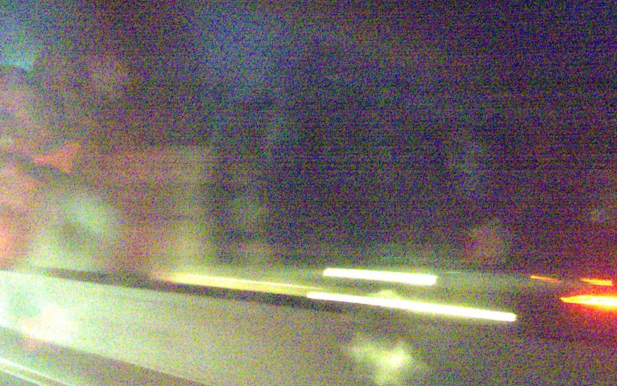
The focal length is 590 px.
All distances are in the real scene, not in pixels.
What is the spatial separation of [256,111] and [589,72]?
34434 mm

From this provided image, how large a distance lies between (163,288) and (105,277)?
331 inches

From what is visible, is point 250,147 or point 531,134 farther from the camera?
point 250,147

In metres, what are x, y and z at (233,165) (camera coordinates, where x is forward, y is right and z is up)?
(50.18, -6.41, 2.28)

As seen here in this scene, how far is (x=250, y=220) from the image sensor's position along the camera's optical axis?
1976 inches

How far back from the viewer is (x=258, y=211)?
51.1m

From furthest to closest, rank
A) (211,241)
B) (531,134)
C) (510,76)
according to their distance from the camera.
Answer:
(211,241) > (531,134) > (510,76)

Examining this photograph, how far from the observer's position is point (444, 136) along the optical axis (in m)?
43.2

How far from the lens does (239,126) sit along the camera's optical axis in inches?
1952

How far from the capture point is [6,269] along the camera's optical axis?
28.7 feet

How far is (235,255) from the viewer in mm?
43232

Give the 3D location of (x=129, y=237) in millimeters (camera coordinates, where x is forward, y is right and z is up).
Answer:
(56372, -17275, -4222)

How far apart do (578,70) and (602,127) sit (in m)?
3.88

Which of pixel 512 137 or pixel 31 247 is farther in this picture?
pixel 31 247

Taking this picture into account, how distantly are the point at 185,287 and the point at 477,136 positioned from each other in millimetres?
28668

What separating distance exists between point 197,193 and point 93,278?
46.5m

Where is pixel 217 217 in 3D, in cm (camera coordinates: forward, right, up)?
(5281, -818, -213)

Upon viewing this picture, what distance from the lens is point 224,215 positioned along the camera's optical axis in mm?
52604

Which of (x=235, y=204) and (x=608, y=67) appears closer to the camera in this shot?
(x=608, y=67)

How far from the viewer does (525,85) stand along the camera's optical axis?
14.8 meters

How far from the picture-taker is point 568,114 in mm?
18211

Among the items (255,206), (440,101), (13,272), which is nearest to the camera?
(13,272)

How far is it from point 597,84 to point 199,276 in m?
14.7
